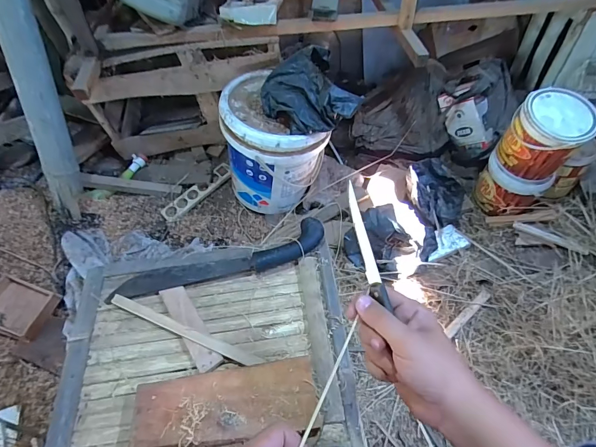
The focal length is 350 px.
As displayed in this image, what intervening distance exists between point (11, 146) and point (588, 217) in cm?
187.2

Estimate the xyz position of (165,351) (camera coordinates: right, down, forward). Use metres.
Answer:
(-0.193, 0.188, 0.524)

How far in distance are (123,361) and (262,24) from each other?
88.7 centimetres

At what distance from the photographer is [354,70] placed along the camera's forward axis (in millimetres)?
1569

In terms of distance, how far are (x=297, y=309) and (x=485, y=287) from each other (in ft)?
2.122

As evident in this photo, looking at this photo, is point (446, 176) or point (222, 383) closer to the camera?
point (222, 383)

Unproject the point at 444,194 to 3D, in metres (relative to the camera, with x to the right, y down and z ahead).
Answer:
(0.456, -0.089, 1.075)

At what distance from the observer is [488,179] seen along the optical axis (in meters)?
1.072

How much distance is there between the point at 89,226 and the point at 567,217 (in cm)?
140.4

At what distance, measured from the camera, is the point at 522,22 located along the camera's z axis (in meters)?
1.301

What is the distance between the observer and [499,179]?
3.352 ft

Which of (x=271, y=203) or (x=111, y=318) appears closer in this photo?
(x=111, y=318)

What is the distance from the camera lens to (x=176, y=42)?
994 millimetres

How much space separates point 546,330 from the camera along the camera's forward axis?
2.703ft

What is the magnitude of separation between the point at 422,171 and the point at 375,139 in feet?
0.856

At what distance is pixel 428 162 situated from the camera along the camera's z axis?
3.701 ft

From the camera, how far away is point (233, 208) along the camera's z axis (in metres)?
1.182

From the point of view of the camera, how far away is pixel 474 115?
1149mm

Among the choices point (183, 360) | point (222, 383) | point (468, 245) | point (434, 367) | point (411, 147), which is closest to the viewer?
point (434, 367)

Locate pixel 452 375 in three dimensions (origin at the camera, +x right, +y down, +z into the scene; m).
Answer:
(0.136, 0.133, 0.302)

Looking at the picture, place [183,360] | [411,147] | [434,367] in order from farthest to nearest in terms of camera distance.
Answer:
[411,147], [183,360], [434,367]

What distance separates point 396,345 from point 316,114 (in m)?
0.672

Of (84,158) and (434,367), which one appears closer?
(434,367)
